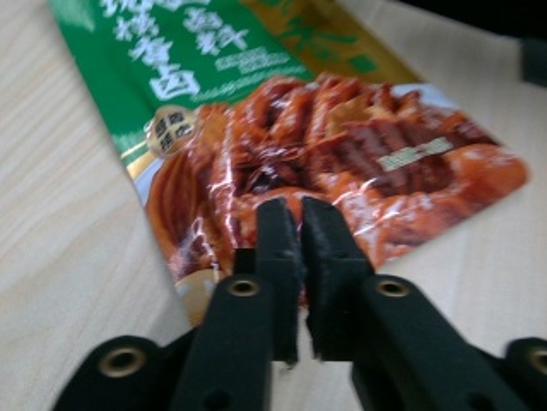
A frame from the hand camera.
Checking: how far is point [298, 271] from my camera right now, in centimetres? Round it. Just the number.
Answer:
8
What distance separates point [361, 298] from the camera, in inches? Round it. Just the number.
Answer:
3
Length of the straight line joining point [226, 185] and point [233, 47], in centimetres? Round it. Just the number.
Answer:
9
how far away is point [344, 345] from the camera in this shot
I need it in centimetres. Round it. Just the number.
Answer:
8
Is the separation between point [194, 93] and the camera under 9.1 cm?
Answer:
No.
